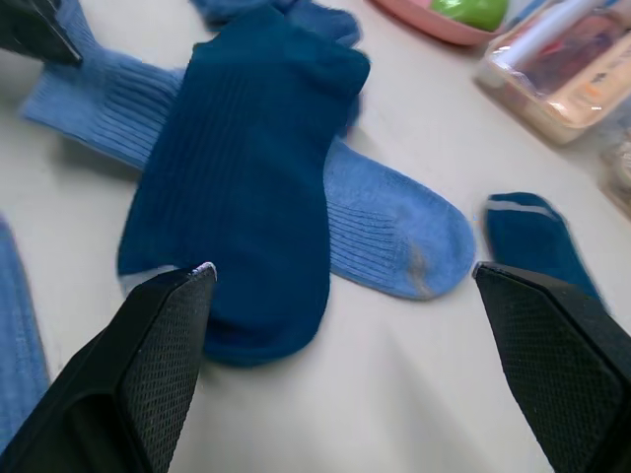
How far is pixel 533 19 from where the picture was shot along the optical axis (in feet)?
1.176

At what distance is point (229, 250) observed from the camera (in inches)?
5.54

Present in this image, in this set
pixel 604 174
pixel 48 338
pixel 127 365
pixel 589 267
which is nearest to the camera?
pixel 127 365

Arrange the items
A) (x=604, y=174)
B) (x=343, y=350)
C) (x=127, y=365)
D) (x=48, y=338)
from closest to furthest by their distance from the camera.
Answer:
(x=127, y=365), (x=48, y=338), (x=343, y=350), (x=604, y=174)

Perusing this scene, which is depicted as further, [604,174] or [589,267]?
[604,174]

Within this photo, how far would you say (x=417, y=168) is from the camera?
245mm

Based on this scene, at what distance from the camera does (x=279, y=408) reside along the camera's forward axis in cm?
12.6

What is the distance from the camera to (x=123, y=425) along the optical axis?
57 millimetres

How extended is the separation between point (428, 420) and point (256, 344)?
0.235 feet

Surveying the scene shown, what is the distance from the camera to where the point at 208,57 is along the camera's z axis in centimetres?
17.6

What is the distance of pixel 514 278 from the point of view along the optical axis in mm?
84

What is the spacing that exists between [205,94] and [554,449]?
6.50 inches

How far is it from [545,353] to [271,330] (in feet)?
0.280

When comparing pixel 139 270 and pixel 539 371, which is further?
pixel 139 270

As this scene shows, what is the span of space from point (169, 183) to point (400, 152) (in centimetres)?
15.5

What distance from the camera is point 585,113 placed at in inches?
13.28

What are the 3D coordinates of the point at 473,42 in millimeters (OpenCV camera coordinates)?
(173, -209, 411)

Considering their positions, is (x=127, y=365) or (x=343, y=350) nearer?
(x=127, y=365)

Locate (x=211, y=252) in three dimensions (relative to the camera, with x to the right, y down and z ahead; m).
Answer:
(-0.037, 0.006, 0.138)

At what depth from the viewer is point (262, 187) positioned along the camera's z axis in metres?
0.162

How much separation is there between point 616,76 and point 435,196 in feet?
0.865

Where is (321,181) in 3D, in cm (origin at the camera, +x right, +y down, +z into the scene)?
(0.4, -2.6, 18.6)

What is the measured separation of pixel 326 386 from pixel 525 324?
0.079 m
